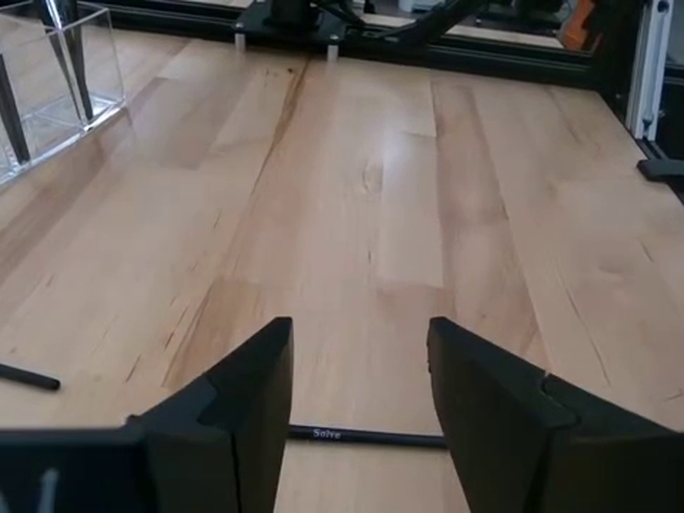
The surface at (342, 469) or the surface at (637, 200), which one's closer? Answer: Looks like the surface at (342, 469).
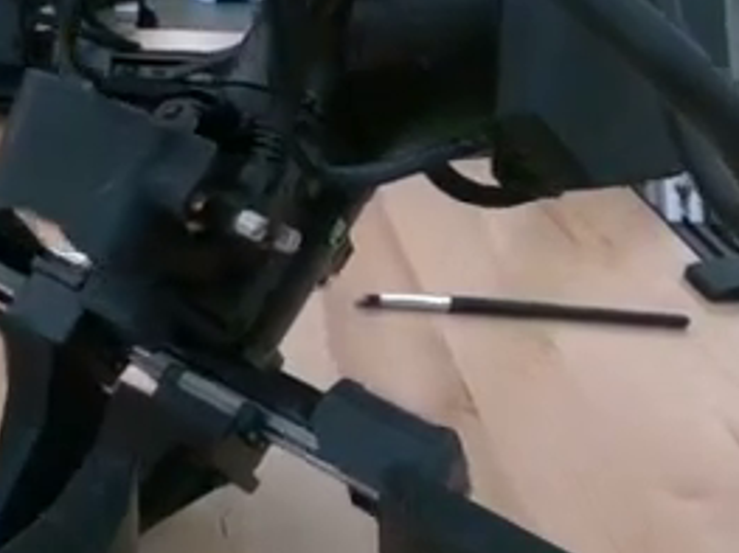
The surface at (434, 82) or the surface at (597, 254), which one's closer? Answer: Looks like the surface at (434, 82).
